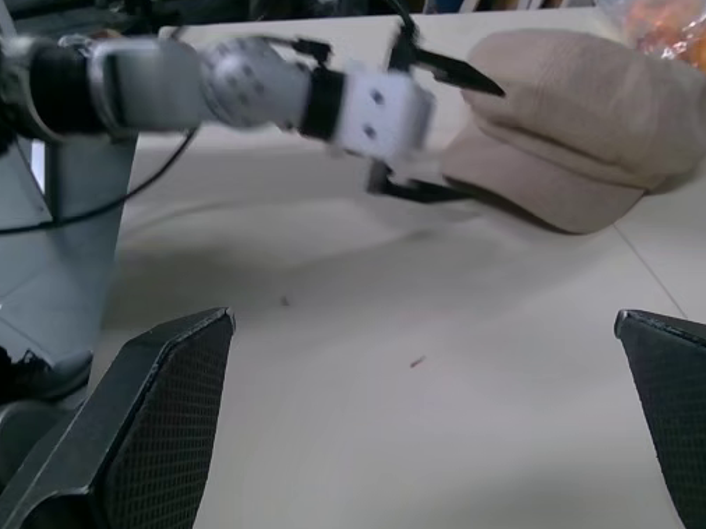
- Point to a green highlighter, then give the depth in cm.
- I don't see a green highlighter.
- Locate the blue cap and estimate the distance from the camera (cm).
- This photo doesn't show any blue cap.
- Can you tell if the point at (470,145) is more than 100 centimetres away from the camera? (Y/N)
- N.
